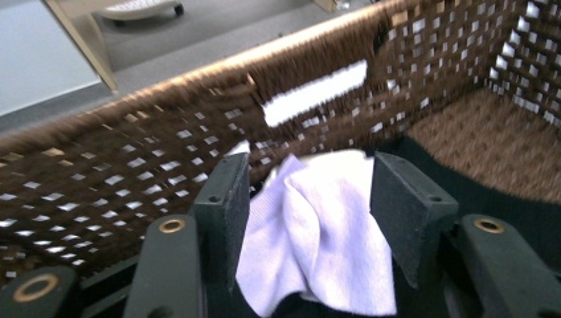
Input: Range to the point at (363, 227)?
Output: 16.1 centimetres
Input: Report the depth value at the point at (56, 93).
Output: 122.5 centimetres
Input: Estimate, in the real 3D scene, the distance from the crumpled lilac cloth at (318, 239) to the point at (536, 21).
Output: 23.5 centimetres
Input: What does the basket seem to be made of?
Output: It seems to be made of woven brown wicker or a similar material.
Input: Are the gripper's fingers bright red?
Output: No, they're black or dark grey.
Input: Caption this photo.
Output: Gripper over pale cloth in a woven basket
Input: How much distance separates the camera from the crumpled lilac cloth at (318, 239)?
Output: 16.1 centimetres
